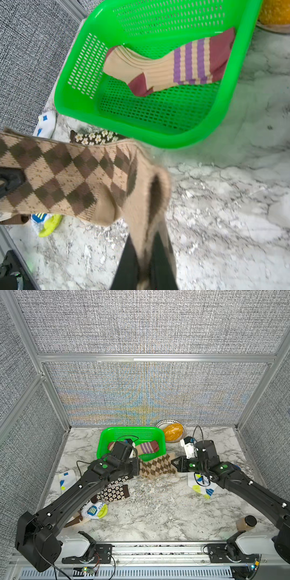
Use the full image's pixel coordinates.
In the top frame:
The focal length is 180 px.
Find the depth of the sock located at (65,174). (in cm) Roughly 18.4 cm
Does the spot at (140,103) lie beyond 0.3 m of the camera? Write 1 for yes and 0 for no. 1
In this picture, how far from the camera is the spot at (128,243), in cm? Roughly 8.4 cm
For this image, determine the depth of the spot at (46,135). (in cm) Roughly 56.8 cm
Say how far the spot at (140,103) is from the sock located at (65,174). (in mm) Roughly 243 mm
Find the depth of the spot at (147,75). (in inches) Roughly 14.5 in
